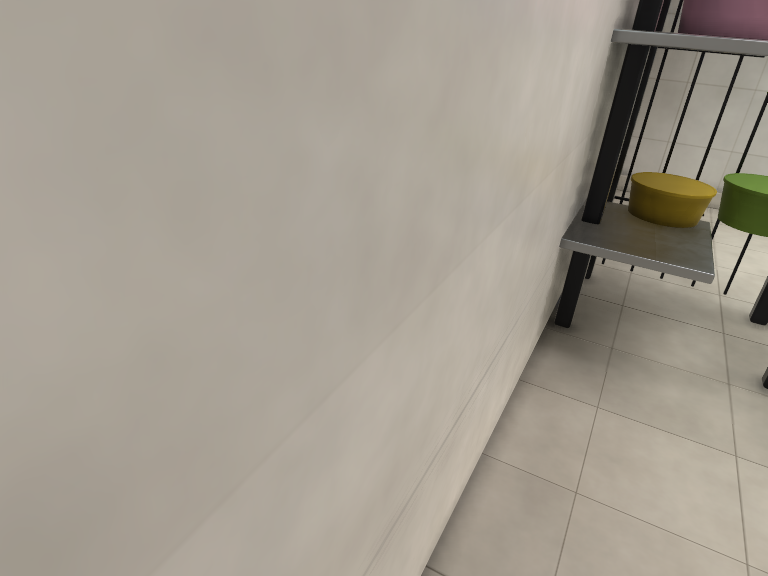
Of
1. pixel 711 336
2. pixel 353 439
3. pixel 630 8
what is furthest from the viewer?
pixel 711 336

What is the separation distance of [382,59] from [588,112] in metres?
0.967

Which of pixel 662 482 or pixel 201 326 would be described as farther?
pixel 662 482

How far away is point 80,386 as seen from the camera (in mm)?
173

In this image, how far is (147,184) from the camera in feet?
0.573

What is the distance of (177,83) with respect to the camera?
0.174 m

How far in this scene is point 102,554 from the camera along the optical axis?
20.4cm

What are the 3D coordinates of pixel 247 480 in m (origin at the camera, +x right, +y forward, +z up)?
(-0.075, 0.286, -0.106)

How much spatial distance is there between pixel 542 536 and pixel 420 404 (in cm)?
56.9

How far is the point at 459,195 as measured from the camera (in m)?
0.479

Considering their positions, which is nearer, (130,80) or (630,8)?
(130,80)

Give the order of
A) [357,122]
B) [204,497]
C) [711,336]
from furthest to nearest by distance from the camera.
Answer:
1. [711,336]
2. [357,122]
3. [204,497]

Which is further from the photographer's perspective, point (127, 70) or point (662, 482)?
point (662, 482)

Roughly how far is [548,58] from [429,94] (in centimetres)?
36.6

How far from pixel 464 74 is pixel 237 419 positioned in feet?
1.004

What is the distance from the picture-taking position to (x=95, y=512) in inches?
7.67

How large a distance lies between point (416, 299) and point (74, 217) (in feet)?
1.062

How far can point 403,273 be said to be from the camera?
40.8 centimetres

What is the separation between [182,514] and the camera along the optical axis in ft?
0.796

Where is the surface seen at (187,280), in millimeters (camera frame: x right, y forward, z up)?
(-77, 203, 3)

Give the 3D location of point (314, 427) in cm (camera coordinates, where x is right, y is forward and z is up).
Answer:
(-4.6, 34.3, -9.2)

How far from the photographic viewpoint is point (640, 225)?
4.762ft

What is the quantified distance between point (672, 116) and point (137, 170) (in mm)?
3162
